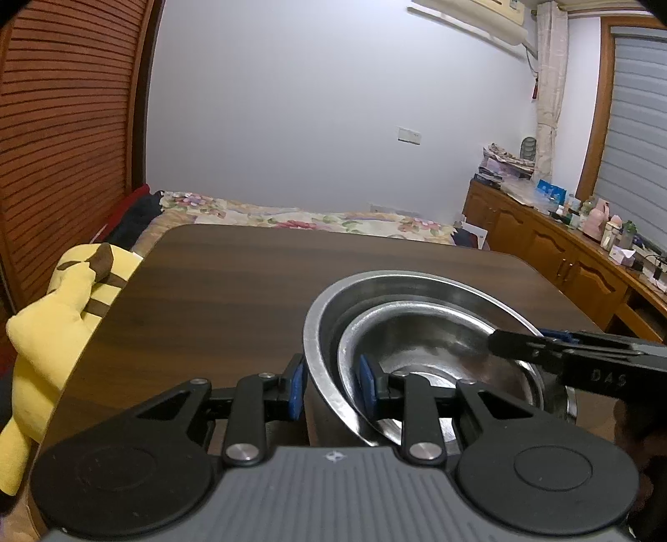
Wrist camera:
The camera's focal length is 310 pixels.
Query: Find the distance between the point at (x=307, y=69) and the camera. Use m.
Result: 1.594
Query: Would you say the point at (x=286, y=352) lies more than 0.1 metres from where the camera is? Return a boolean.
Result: true
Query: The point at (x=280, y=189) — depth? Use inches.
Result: 78.5
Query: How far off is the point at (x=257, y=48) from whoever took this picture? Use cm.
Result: 145.7
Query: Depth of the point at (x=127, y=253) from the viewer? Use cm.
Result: 47.2
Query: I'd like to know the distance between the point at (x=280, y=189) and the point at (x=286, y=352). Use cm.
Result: 191.6
